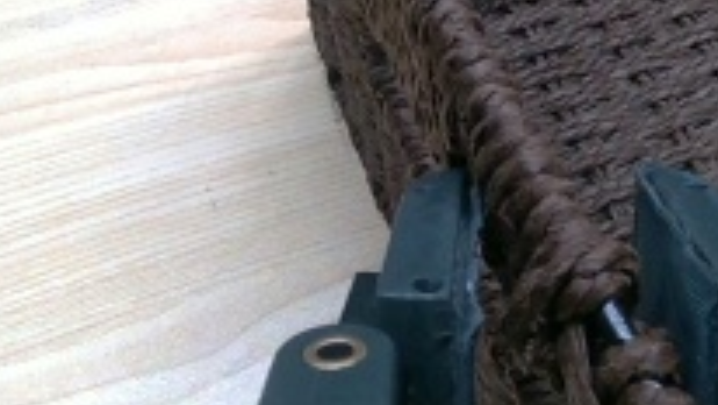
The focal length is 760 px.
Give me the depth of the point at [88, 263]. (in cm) The point at [88, 263] sits about 22.7 cm away.
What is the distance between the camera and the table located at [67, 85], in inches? The table located at [67, 85] sits about 10.4 in away.
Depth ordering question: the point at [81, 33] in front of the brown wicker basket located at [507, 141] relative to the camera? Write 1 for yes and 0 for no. 0
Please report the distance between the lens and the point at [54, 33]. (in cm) Roughly 27.8 cm.
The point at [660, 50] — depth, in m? Its depth is about 0.225 m.
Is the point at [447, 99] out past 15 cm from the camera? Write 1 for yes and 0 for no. 0
